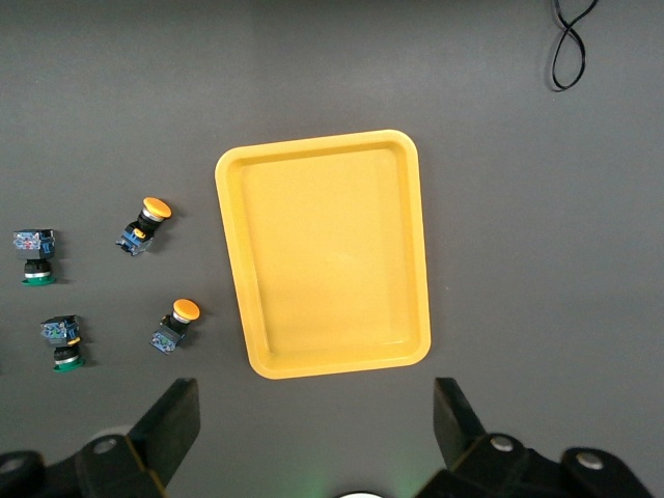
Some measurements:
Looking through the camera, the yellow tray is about 22.2 inches away.
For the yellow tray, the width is 10.4 inches.
